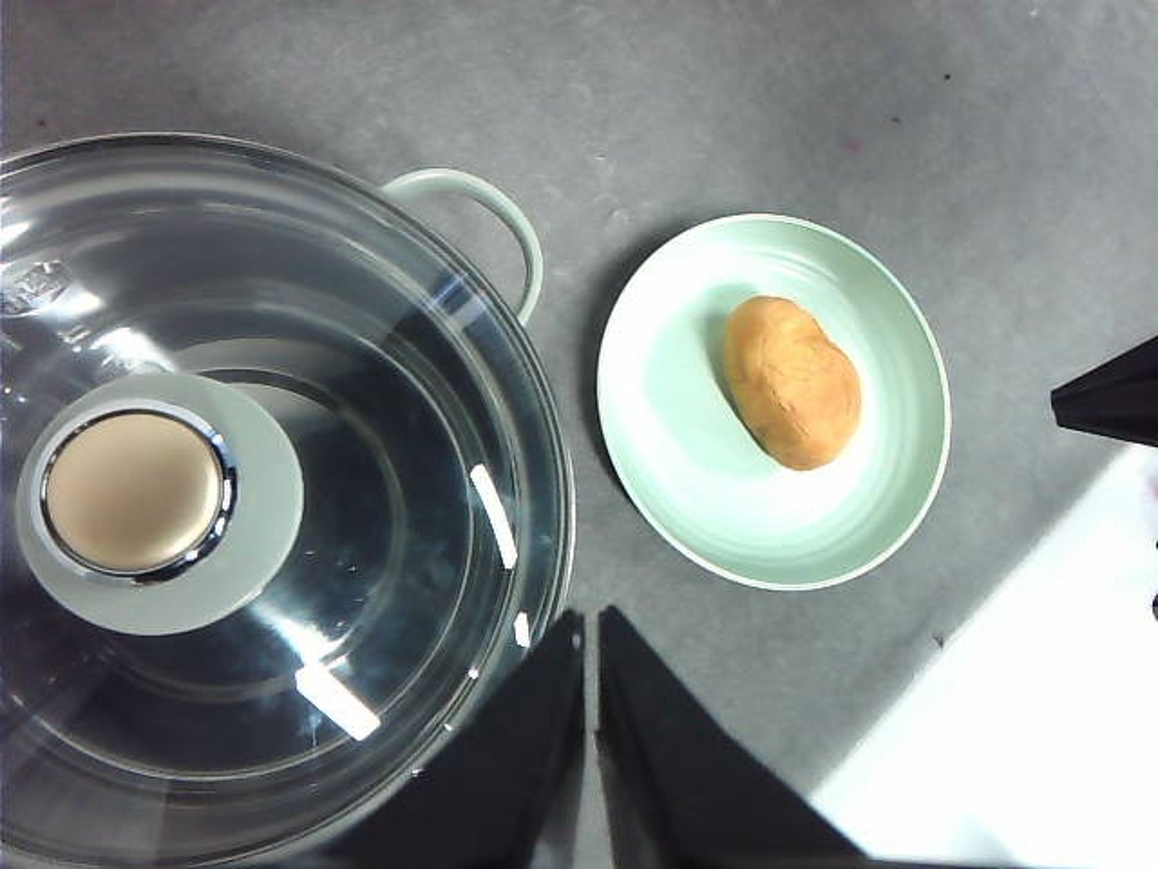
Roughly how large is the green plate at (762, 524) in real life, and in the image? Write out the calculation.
Actual size ≈ 20.3 cm
Opposite edges: (773, 216), (773, 587)
Apparent size = 587 - 216 = 371 px
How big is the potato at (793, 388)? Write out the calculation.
Actual size ≈ 9.1 cm
Opposite edges: (731, 315), (844, 447)
Apparent size = √((844 - 731)² + (447 - 315)²) = 174 px
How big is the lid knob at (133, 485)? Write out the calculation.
Actual size ≈ 3.9 cm
Opposite edges: (133, 411), (133, 572)
Apparent size = 572 - 411 = 161 px
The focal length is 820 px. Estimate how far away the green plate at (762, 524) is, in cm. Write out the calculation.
Depth = focal length · actual size / apparent size = 820 · 20.3 / 371 = 44.9 cm
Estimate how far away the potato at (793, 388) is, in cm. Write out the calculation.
Depth = focal length · actual size / apparent size = 820 · 9.1 / 174 = 42.9 cm
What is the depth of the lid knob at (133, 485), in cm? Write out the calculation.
Depth = focal length · actual size / apparent size = 820 · 3.9 / 161 = 19.9 cm
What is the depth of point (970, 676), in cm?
46.4
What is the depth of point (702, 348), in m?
0.460
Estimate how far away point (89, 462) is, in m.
0.199
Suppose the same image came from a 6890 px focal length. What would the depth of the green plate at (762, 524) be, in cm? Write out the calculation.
Depth = focal length · actual size / apparent size = 6890 · 20.3 / 371 = 377.0 cm
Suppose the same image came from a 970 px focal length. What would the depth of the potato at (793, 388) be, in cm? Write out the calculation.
Depth = focal length · actual size / apparent size = 970 · 9.1 / 174 = 50.7 cm
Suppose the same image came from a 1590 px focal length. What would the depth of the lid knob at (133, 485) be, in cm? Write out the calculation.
Depth = focal length · actual size / apparent size = 1590 · 3.9 / 161 = 38.5 cm
